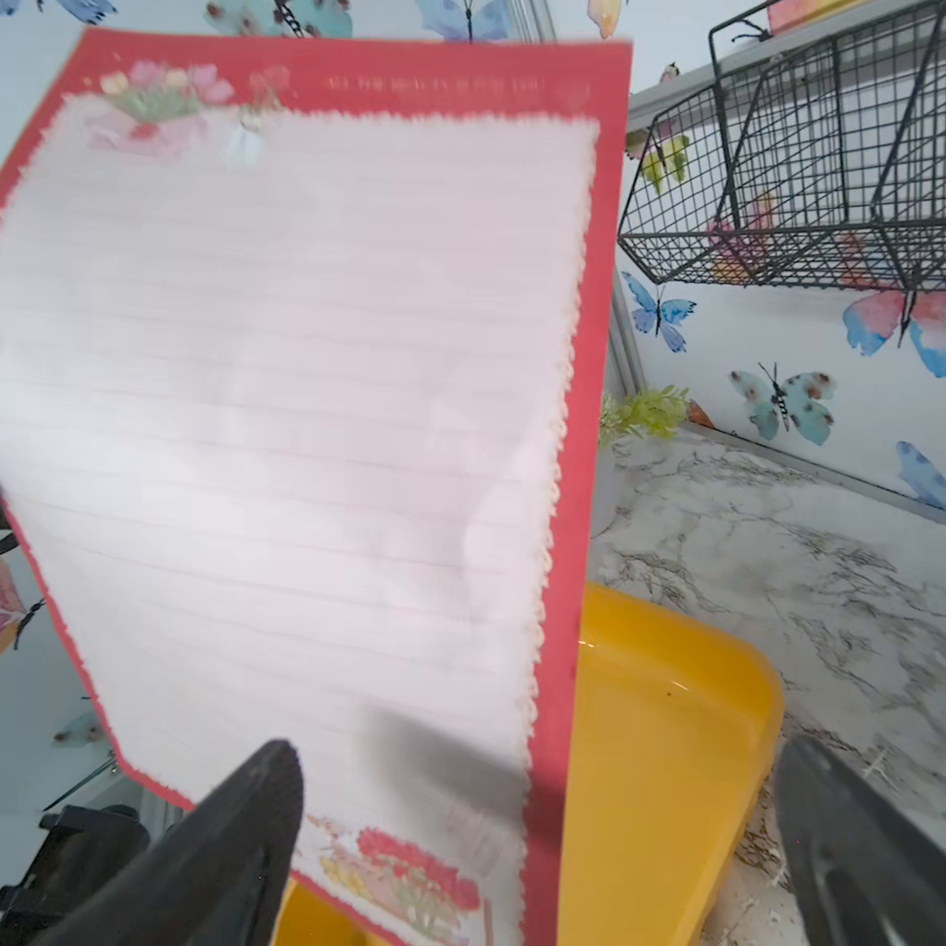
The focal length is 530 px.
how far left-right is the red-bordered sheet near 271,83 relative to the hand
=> 59 millimetres left
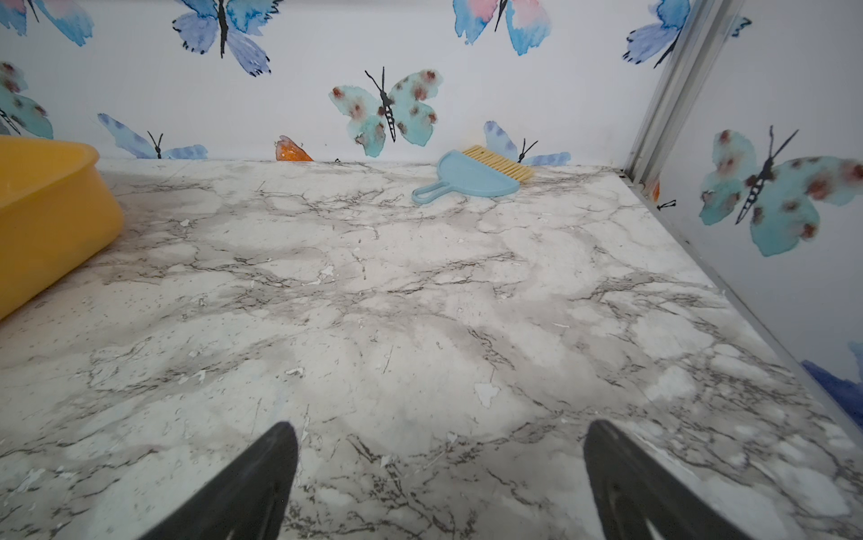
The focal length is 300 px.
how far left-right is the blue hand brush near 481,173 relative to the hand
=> 58 millimetres right
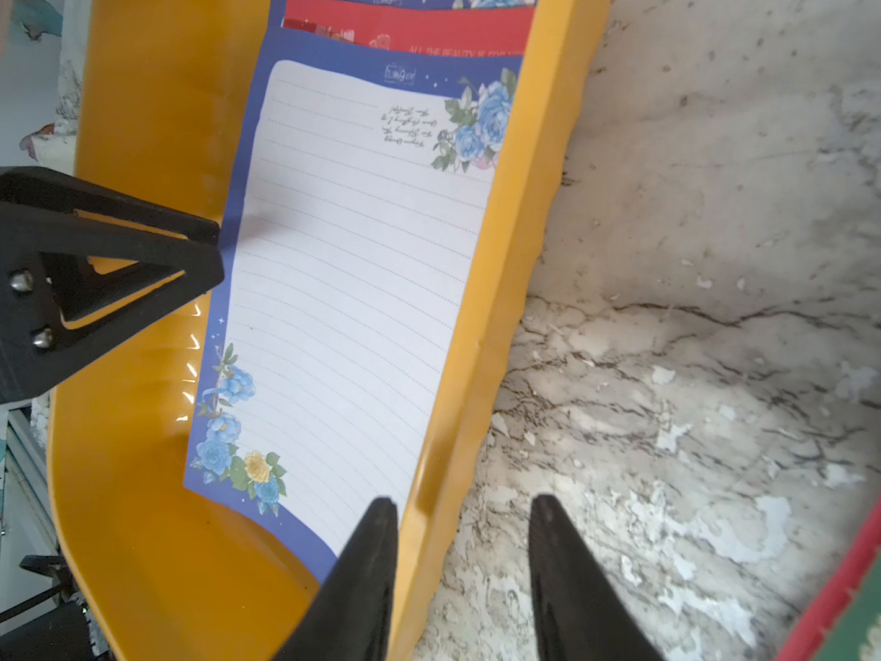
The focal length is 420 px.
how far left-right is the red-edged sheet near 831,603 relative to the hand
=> 103 millimetres right
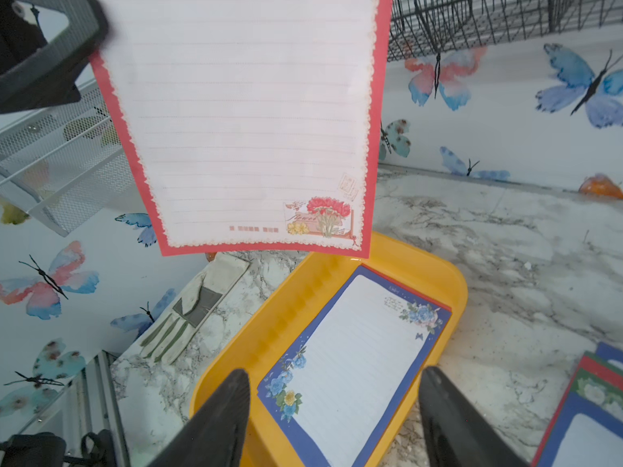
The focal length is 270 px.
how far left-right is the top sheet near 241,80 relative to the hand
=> 48 millimetres left
